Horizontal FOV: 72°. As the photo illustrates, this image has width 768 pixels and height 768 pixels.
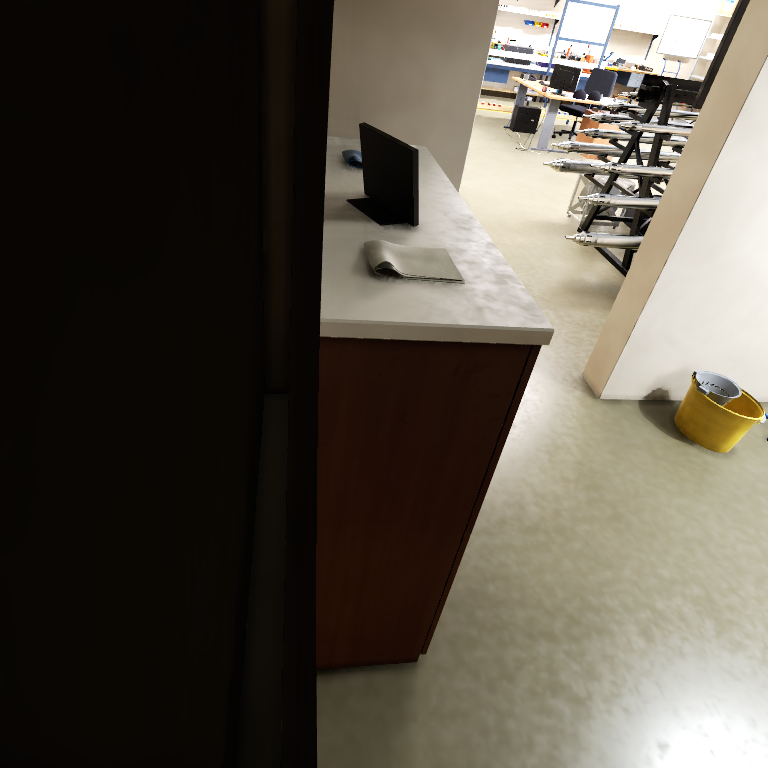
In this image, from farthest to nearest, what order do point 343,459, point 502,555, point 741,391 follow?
point 741,391 → point 502,555 → point 343,459

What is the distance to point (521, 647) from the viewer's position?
1.76m

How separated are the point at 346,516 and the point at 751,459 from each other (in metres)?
2.51

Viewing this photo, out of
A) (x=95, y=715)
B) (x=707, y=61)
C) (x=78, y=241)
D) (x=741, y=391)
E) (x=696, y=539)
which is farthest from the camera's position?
(x=707, y=61)

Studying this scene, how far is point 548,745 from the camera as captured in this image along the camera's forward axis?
1.54 m

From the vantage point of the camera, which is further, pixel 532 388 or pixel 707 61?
pixel 707 61

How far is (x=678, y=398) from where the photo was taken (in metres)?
3.03

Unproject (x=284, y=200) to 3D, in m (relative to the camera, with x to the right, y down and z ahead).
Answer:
(-0.389, -0.717, 2.044)

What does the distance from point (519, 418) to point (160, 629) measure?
2398 millimetres

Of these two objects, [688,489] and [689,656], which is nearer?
[689,656]

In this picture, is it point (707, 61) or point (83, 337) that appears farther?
point (707, 61)

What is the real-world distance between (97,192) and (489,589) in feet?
6.24

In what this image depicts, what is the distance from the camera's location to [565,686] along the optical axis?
66.06 inches

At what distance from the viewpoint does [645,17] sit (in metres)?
10.88

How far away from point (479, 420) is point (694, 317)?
2.19 metres

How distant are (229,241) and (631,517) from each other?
2.06m

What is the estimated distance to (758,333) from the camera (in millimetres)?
2795

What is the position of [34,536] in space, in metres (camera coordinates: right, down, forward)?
(-0.168, 0.073, 0.252)

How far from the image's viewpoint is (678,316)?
2654 millimetres

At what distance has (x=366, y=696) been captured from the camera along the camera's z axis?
157.9 centimetres

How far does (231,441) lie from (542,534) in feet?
4.92

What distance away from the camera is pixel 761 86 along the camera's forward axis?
200.6 centimetres

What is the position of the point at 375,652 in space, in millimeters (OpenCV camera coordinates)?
(-26, 821, 1598)
